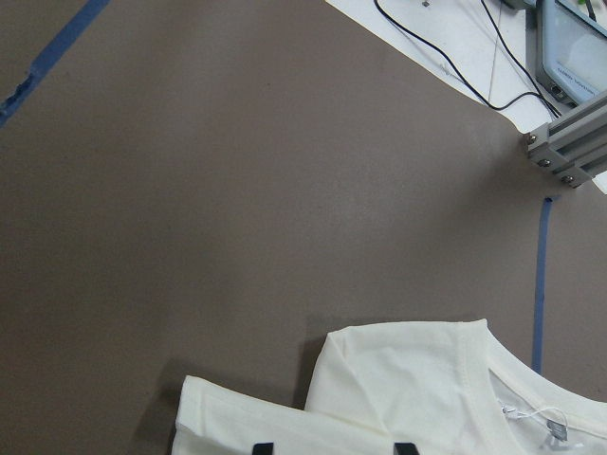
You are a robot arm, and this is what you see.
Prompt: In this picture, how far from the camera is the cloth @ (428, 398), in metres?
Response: The depth is 0.288 m.

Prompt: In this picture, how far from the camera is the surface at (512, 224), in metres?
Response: The depth is 0.385 m.

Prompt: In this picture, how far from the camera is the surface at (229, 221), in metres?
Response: The depth is 0.271 m.

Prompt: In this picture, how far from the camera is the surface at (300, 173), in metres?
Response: The depth is 0.306 m.

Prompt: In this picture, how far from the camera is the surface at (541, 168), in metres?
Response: The depth is 0.427 m.

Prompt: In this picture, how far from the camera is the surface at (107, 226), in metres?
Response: The depth is 0.239 m.

